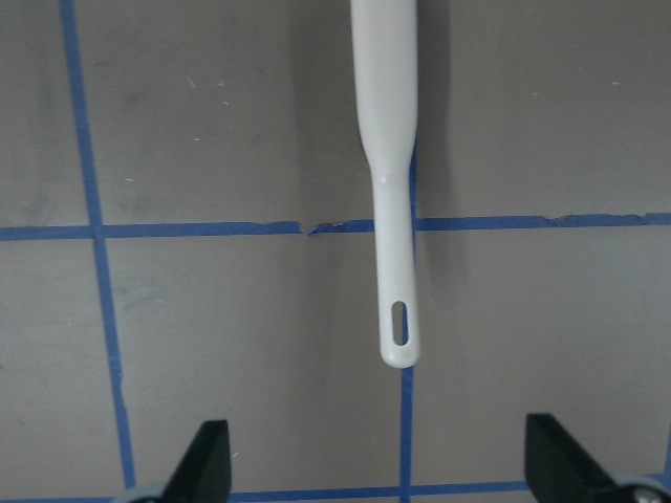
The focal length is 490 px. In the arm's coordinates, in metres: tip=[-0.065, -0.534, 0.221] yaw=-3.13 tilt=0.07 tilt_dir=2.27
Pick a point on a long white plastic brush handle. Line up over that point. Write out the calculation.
Long white plastic brush handle: pixel (383, 23)
Going straight down, the gripper lands at: (342, 281)
Gap right in the picture ≈ 0.025 m
Gap up in the picture ≈ 0.171 m
Picture right, in the arm's axes = (cos(yaw), sin(yaw)) = (cos(-3.13), sin(-3.13)) = (-1.000, -0.012)
Picture up, in the arm's axes = (-sin(yaw), cos(yaw)) = (0.012, -1.000)
Move = gap right * picture right + gap up * picture up = 0.025 * (-1.000, -0.012) + 0.171 * (0.012, -1.000) = (-0.023, -0.171) m
New position = tip + move = (-0.065, -0.534) + (-0.023, -0.171) = (-0.088, -0.705) m
Distance to move = sqrt((-0.023)^2 + (-0.171)^2) = 0.173 m
Lined up before moving (within 0.02 m)? 0.173 >= 0.02, so no
